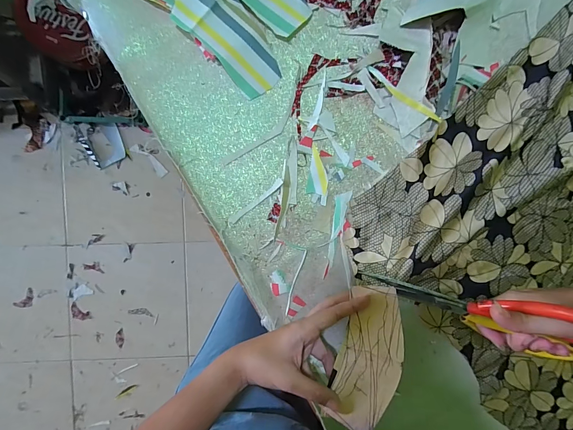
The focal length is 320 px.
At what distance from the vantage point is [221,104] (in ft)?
1.21

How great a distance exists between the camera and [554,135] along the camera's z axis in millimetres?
354

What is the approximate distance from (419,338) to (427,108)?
26.7 centimetres

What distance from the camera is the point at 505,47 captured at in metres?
0.36

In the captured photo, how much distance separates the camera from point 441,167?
0.36 meters

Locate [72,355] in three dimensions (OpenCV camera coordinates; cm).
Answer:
(-74.0, 48.7, 111.0)

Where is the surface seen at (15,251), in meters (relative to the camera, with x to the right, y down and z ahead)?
(-0.939, 0.128, 1.119)

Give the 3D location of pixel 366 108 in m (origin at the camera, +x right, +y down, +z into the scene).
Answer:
(0.093, -0.124, 0.367)

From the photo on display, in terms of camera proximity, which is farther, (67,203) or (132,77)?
(67,203)

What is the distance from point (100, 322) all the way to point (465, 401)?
1.15 metres

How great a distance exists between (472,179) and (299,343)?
0.25 m

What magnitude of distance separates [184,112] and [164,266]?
0.87 m

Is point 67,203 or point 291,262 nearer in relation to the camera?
point 291,262

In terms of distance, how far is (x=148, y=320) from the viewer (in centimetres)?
112.1

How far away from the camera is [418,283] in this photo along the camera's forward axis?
0.37m

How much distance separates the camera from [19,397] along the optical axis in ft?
3.64

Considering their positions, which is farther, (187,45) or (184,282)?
(184,282)

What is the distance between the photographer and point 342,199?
14.49 inches

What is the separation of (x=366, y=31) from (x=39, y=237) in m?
1.24

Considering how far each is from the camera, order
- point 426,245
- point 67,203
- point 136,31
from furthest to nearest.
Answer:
point 67,203 > point 136,31 > point 426,245

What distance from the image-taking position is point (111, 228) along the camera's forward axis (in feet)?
3.68

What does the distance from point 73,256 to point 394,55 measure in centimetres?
119.9

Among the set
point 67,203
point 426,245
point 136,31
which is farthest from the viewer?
point 67,203
